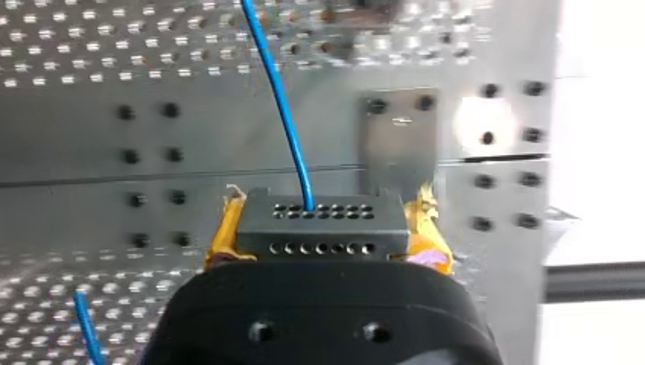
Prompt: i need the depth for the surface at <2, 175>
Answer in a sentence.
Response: The distance from the camera to the surface at <2, 175> is 32.9 cm.

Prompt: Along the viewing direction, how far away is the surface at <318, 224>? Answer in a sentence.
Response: Along the camera's viewing axis, the surface at <318, 224> is 11.2 cm out.

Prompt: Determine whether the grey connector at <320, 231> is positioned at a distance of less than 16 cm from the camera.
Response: Yes

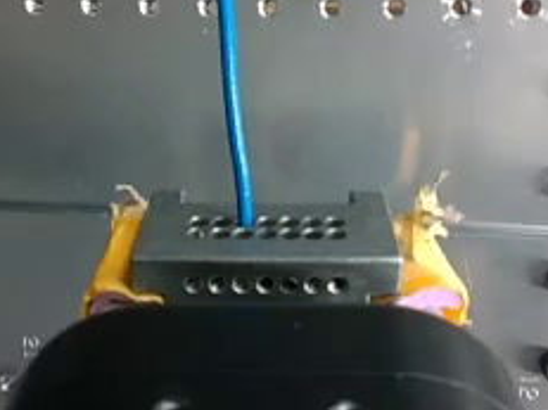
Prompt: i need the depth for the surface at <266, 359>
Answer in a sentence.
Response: The distance from the camera to the surface at <266, 359> is 8.1 cm.

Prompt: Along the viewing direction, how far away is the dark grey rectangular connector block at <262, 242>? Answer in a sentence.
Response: Along the camera's viewing axis, the dark grey rectangular connector block at <262, 242> is 11.3 cm out.

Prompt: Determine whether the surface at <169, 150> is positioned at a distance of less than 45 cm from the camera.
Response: Yes

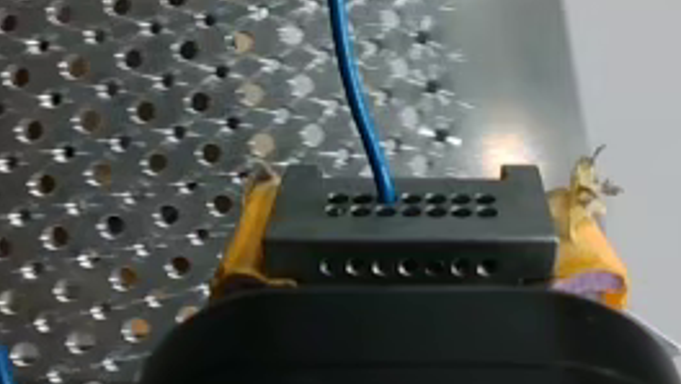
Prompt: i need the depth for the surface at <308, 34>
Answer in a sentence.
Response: The distance from the camera to the surface at <308, 34> is 30.9 cm.

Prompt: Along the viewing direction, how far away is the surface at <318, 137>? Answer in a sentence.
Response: Along the camera's viewing axis, the surface at <318, 137> is 31.3 cm out.

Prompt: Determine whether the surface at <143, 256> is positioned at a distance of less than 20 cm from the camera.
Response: No

